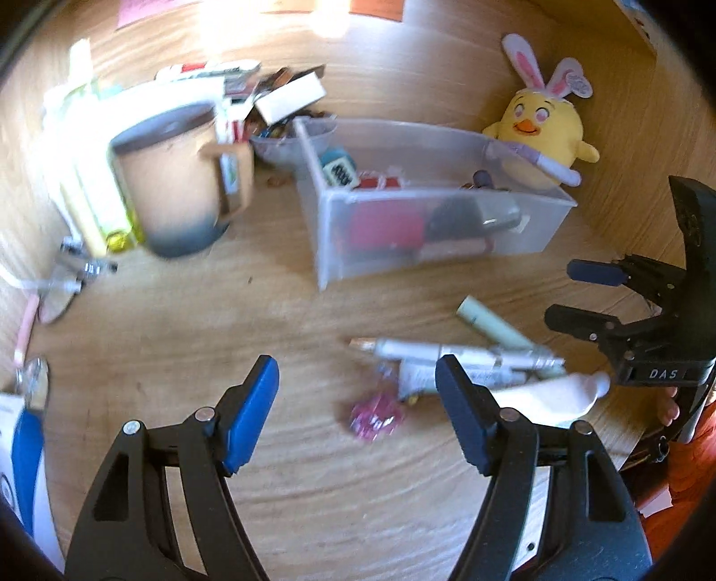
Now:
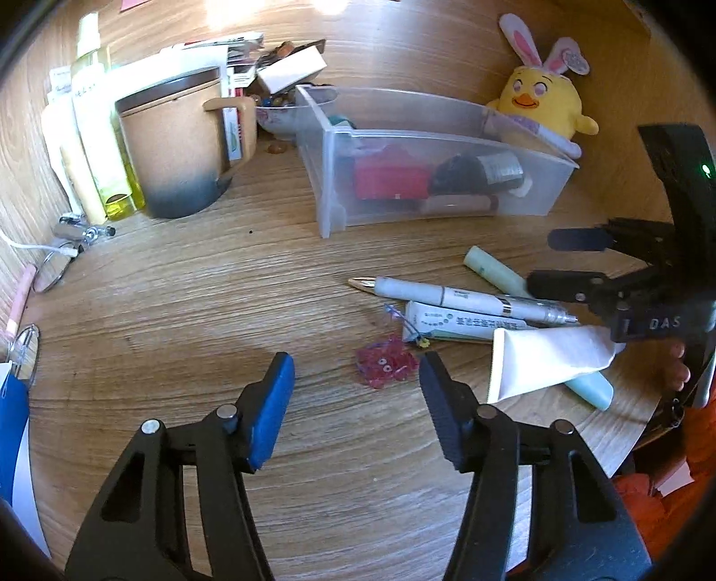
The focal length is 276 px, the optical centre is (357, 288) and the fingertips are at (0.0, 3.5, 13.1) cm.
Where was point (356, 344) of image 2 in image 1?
[350, 399]
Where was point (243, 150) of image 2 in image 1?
[241, 198]
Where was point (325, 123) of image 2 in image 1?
[321, 186]
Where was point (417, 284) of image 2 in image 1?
[410, 343]
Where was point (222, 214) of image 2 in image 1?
[222, 257]
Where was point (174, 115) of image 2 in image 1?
[171, 159]
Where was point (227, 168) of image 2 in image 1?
[226, 212]
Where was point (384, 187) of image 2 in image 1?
[380, 240]
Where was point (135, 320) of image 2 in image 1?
[143, 364]
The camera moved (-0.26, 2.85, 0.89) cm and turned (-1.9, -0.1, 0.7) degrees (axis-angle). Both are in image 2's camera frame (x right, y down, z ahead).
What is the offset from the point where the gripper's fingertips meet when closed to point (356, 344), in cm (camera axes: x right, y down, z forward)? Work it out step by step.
In image 1: (350, 399)
Lens distortion: too large to triangulate
Estimated depth: about 13.8 cm
Right of the camera = (x - centre x) * depth / focal length = (356 - 357) * 13.8 / 276 = -0.1 cm
Down from the camera = (y - centre y) * depth / focal length = (344 - 288) * 13.8 / 276 = 2.8 cm
From the fingertips = (right, down, depth) - fingertips = (-0.1, 2.8, 13.8) - (0.0, 3.5, 13.1) = (-0.1, -0.7, 0.7) cm
Between the fingers? maybe
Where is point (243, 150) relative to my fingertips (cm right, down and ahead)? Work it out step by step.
In image 1: (241, 198)
Lens distortion: too large to triangulate
Estimated depth: about 16.5 cm
Right of the camera: about -8.1 cm
Down from the camera: about -9.8 cm
From the fingertips = (right, down, depth) - fingertips = (-8.1, -9.8, 16.5) - (0.0, 3.5, 13.1) = (-8.1, -13.3, 3.4) cm
Between the fingers? no
